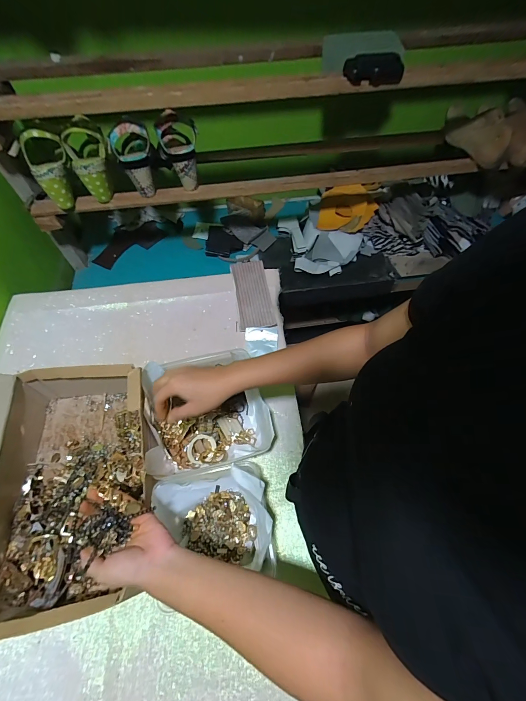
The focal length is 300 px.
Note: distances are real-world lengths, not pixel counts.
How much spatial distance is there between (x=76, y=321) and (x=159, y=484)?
427 mm

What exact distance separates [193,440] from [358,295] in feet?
2.230

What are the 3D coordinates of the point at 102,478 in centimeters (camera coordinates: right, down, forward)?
(-24.9, 19.9, 47.2)

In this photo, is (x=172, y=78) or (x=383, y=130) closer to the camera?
(x=172, y=78)

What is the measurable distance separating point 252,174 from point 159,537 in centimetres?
97.9

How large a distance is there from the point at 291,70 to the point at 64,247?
2.456 feet

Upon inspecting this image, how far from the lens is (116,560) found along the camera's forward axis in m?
0.334

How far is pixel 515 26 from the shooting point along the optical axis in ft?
2.393

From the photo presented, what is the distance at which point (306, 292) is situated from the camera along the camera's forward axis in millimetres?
907

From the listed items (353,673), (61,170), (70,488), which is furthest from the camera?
(61,170)

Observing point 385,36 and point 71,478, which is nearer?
point 71,478

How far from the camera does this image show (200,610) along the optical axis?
12.05 inches

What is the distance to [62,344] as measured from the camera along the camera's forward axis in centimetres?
65.6

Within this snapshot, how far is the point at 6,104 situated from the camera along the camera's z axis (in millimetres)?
547

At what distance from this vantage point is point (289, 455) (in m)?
0.545

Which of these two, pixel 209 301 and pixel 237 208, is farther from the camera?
pixel 237 208

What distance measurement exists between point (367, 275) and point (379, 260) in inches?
3.23

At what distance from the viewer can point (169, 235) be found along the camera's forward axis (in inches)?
41.91

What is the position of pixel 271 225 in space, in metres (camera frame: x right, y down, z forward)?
(0.029, -0.416, 1.008)

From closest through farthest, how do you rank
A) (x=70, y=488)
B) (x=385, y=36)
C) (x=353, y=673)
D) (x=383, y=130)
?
(x=353, y=673) → (x=70, y=488) → (x=385, y=36) → (x=383, y=130)

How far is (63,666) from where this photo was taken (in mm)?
407

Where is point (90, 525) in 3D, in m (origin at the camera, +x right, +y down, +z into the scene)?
(-0.203, 0.206, 0.358)

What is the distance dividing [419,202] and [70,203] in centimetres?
94.1
